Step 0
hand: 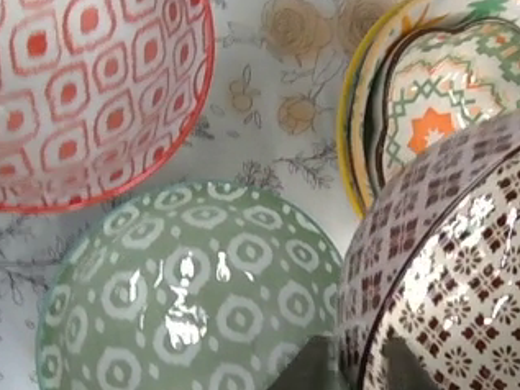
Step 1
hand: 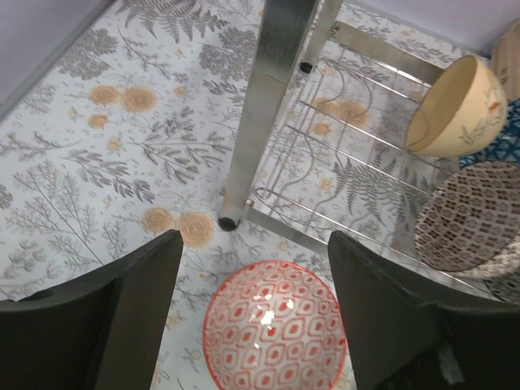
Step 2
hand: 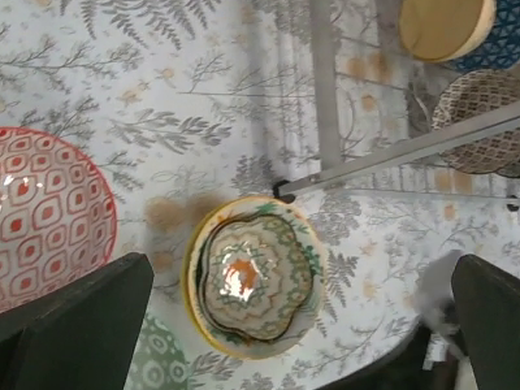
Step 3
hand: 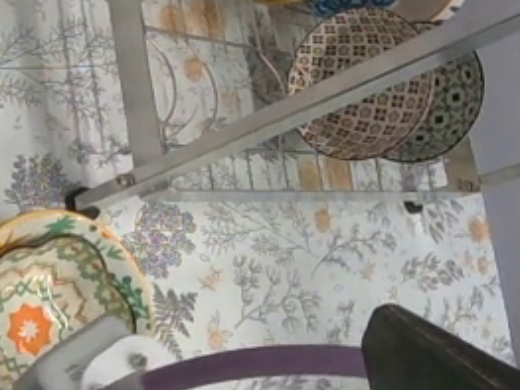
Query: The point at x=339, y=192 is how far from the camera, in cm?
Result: 68.9 cm
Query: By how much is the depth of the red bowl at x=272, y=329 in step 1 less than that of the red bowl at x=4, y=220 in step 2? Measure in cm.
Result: 6.5 cm
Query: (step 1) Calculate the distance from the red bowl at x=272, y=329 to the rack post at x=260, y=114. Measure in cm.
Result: 20.8 cm
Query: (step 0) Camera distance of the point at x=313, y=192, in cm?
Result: 30.5 cm
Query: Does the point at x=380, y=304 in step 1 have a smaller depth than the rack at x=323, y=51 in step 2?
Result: yes
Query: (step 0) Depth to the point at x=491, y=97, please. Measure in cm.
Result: 29.1 cm
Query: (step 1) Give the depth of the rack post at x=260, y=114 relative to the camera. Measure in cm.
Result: 17.9 cm
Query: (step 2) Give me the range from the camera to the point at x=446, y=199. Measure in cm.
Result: 60.9 cm
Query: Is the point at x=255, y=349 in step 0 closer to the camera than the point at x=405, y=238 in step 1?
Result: yes
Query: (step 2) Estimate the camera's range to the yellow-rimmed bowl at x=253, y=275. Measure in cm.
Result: 42.5 cm
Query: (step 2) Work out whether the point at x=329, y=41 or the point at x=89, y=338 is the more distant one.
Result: the point at x=329, y=41
